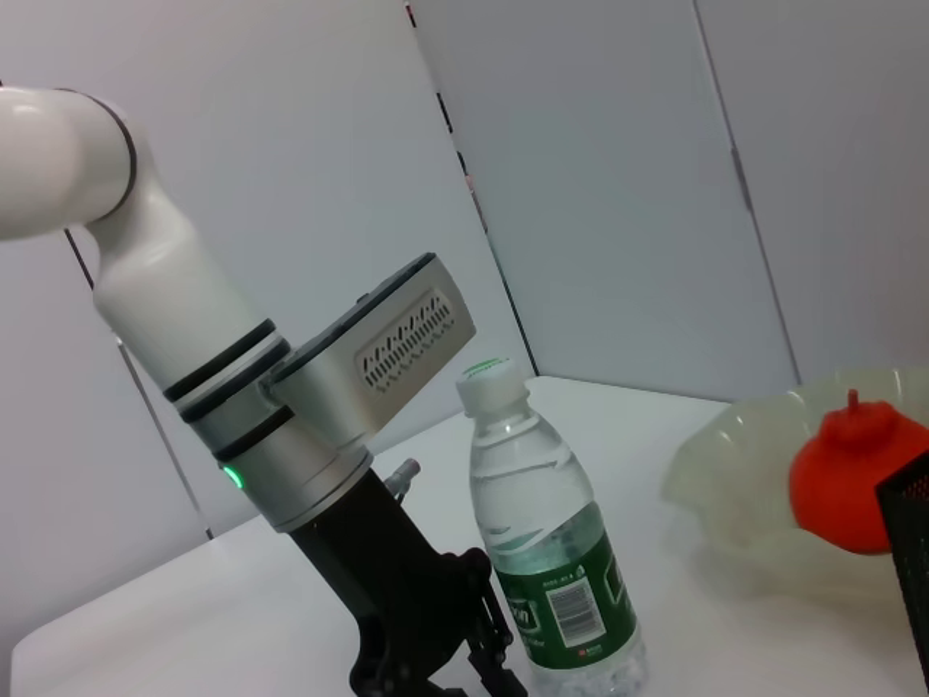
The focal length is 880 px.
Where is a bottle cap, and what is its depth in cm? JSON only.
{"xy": [491, 385], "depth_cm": 41.3}
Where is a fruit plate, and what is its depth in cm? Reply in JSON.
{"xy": [727, 475], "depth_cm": 55.0}
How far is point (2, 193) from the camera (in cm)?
32.5
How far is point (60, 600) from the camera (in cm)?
84.3
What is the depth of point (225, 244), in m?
0.881
